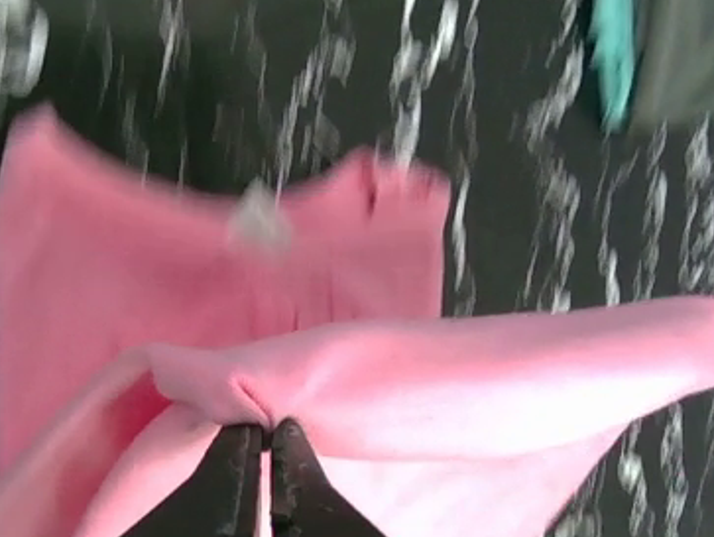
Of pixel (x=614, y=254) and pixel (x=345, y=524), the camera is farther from pixel (x=614, y=254).
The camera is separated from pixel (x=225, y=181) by 32.1 centimetres.
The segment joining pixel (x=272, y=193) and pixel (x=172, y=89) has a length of 6.2 centimetres.
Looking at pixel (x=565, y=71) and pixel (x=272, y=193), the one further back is pixel (x=565, y=71).
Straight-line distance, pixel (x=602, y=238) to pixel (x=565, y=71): 10.7 centimetres.
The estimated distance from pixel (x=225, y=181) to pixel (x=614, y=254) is 29.4 centimetres.
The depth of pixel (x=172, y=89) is 30.4 centimetres.
